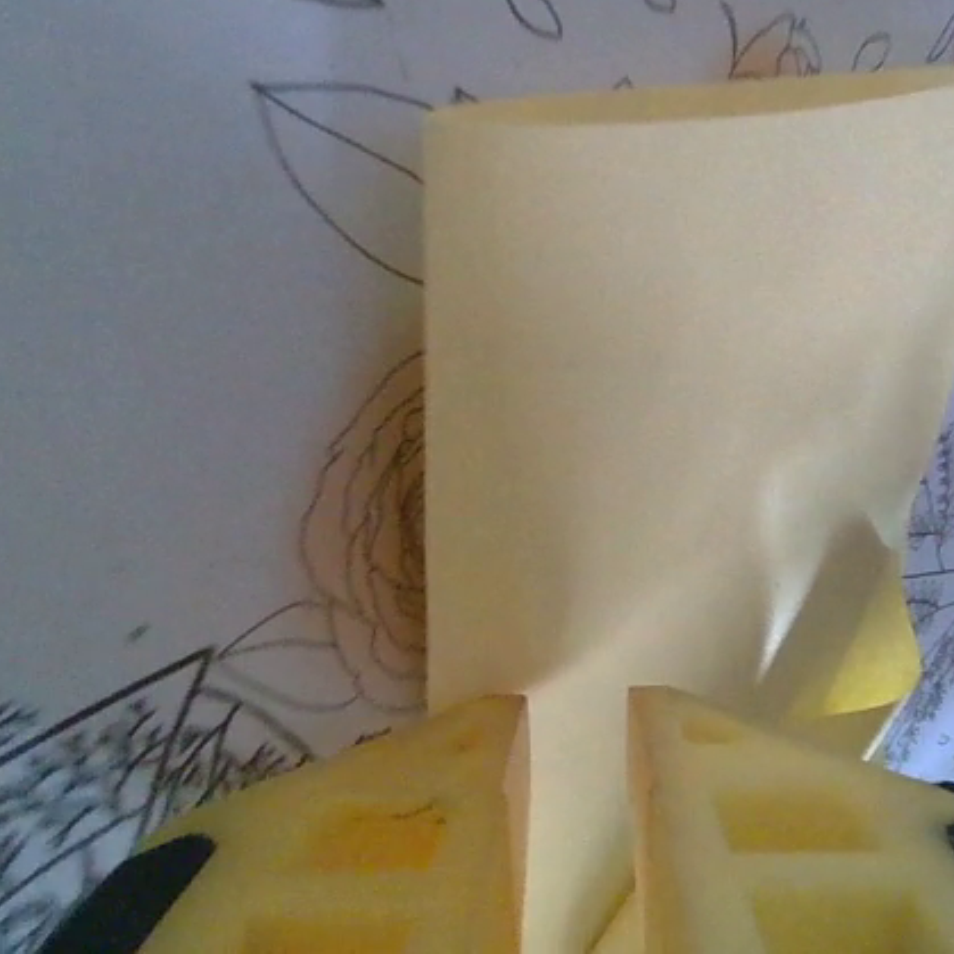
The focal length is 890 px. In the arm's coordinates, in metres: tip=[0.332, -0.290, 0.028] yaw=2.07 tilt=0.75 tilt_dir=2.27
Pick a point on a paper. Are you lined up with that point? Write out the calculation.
Paper: pixel (700, 317)
Where the gripper would land if lowered vertically: (526, 695)
Offset right in the picture ≈ 0.023 m
Offset up in the picture ≈ 0.041 m
Picture right, in the arm's axes = (cos(yaw), sin(yaw)) = (cos(2.07), sin(2.07)) = (-0.479, 0.878)
Picture up, in the arm's axes = (-sin(yaw), cos(yaw)) = (-0.878, -0.479)
Move = offset right · picture right + offset up · picture up = 0.023 · (-0.479, 0.878) + 0.041 · (-0.878, -0.479) = (-0.047, 0.001) m
Target = tip + move = (0.332, -0.290) + (-0.047, 0.001) = (0.285, -0.289) m
Distance to move = √((-0.047)² + 0.001²) = 0.047 m
Lined up (within 0.02 m)? 0.047 ≥ 0.02, so no
